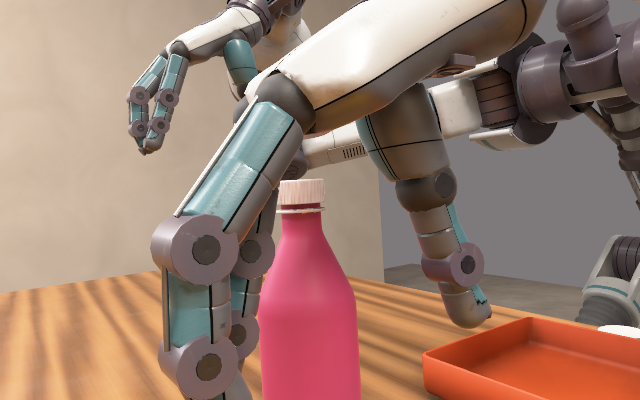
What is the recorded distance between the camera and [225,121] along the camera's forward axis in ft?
10.077

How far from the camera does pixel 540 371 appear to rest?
38.5 centimetres

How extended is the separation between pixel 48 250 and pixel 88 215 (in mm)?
267

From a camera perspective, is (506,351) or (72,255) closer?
(506,351)

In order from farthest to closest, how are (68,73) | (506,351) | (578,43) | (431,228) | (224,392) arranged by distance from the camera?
(68,73), (578,43), (506,351), (431,228), (224,392)

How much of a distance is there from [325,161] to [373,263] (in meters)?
2.836

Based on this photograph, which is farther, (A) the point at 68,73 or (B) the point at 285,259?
(A) the point at 68,73

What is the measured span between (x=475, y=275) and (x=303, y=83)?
0.139m

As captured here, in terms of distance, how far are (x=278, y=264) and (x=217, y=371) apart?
5.03 inches

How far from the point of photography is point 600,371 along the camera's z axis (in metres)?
0.378

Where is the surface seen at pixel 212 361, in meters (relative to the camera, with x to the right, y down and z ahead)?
(-0.033, 0.049, 0.143)

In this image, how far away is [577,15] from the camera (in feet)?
2.404

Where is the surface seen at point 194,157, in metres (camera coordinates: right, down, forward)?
(-0.792, -0.268, 2.953)

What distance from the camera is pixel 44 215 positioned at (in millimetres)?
2496

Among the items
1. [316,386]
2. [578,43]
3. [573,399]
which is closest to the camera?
[316,386]

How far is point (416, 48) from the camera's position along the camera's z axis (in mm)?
176

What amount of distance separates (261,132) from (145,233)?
9.270 ft

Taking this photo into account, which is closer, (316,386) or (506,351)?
(316,386)

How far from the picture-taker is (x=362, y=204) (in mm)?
3704

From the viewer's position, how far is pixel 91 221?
103.22 inches

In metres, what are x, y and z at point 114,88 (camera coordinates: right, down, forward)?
(-1.183, -0.642, 2.696)

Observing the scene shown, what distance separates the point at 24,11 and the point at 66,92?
0.445 m

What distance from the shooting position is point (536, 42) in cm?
93.1
